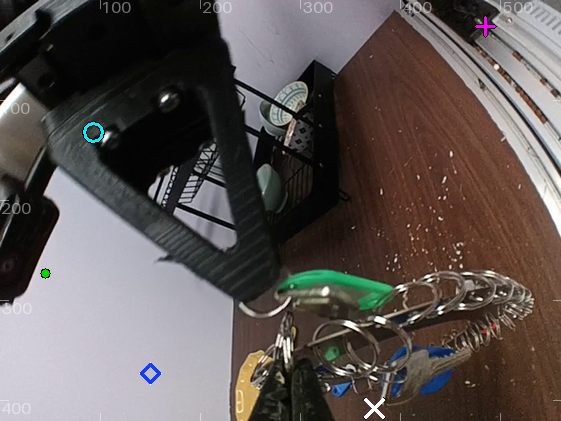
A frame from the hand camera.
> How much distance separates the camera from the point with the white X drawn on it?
Maybe 28.9 centimeters.
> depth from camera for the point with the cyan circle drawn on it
Maybe 7.2 centimeters.
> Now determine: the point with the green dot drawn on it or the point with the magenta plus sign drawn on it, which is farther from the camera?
The point with the green dot drawn on it is further.
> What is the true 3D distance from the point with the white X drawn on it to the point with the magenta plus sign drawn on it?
The distance is about 50.5 centimeters.
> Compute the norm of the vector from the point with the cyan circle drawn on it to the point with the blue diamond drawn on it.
The distance is about 66.4 centimeters.
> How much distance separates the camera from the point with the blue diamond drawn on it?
55.6 centimeters from the camera.
